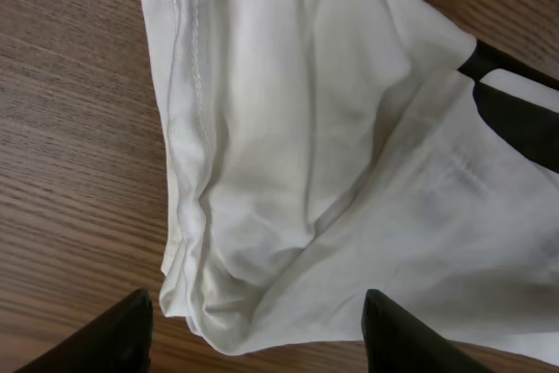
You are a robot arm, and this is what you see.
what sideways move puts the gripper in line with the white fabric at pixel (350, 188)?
Something like 4.3 cm to the right.
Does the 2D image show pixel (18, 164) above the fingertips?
Yes.
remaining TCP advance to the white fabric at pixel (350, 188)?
6.9 cm along the approach axis.
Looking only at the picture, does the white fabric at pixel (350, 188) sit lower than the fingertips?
No.
